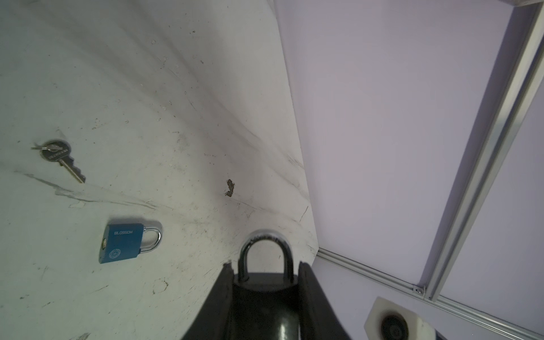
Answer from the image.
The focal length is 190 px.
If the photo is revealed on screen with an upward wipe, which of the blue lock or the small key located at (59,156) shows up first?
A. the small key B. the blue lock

B.

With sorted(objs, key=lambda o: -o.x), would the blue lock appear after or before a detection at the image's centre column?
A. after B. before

A.

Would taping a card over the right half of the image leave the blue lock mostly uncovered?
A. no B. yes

B.

